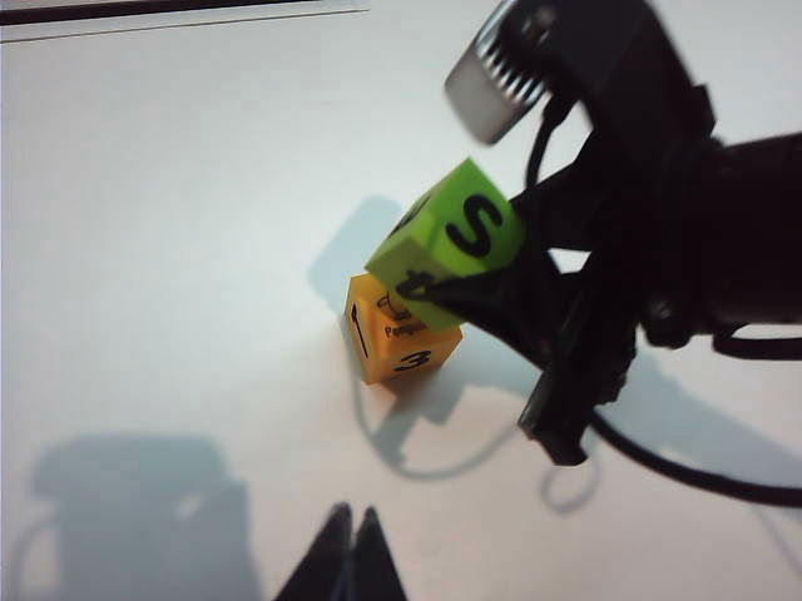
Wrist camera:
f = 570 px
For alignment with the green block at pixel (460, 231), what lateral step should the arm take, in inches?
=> 1.1 inches right.
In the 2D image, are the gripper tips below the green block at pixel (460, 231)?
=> Yes.
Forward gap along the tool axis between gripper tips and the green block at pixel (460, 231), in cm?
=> 17.0 centimetres.
